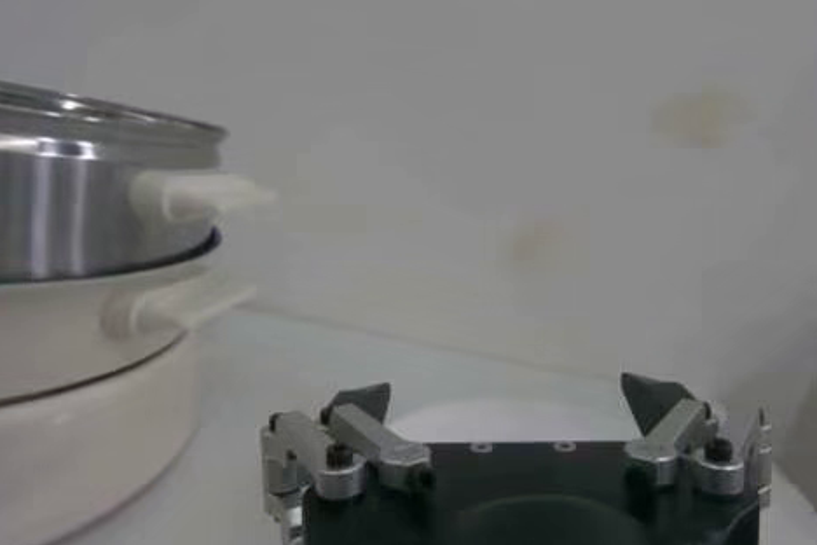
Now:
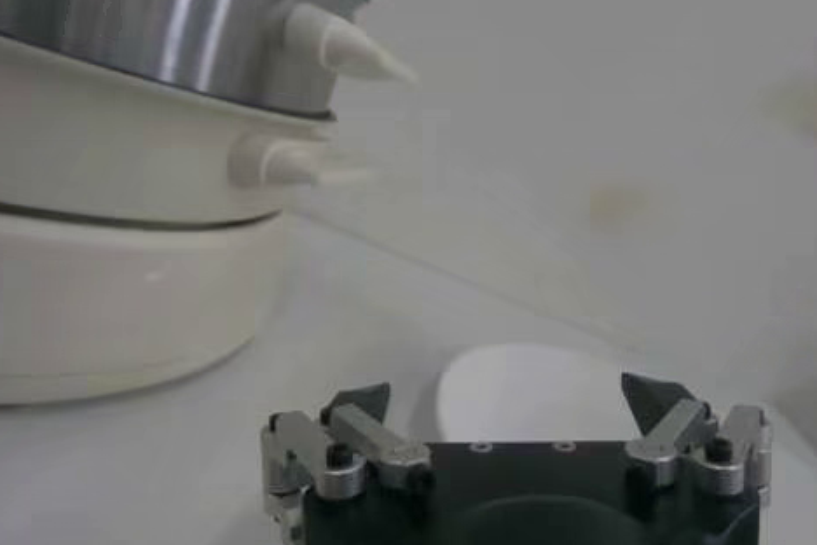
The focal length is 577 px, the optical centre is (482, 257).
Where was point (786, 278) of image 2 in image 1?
[706, 284]
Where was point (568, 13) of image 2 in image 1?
[455, 79]
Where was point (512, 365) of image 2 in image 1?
[438, 426]
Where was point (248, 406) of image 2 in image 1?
[180, 520]
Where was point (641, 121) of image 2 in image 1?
[542, 164]
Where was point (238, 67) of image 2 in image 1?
[102, 244]
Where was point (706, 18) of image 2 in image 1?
[582, 62]
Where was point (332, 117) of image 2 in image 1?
[214, 243]
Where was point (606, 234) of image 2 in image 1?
[531, 273]
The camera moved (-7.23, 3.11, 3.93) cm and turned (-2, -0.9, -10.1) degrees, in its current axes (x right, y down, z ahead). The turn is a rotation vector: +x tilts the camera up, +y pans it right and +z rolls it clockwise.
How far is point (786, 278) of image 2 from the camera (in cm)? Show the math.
Match in image 1: (706, 284)
Lens distortion: small
Without the rotation = (706, 284) rotated by (2, 0.9, 10.1) degrees = (709, 304)
Shift in x = 709 - 786 = -77 px
Pixels from centre = 709 - 482 = 227 px
Depth = (focal length * move right - pixels from centre * move ahead) / shift = (577 * (-7.23) - 227 * 3.93) / (-77) = (-4171.71 - 892.11) / (-77) = -5063.82 / (-77) = 65.8 cm
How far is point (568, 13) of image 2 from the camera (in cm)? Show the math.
Match in image 1: (455, 79)
Lens distortion: small
Without the rotation = (455, 79) rotated by (2, 0.9, 10.1) degrees = (498, 56)
Shift in x = 498 - 568 = -70 px
Pixels from centre = 498 - 482 = 16 px
Depth = (focal length * move right - pixels from centre * move ahead) / shift = (577 * (-7.23) - 16 * 3.93) / (-70) = (-4171.71 - 62.88) / (-70) = -4234.59 / (-70) = 60.5 cm
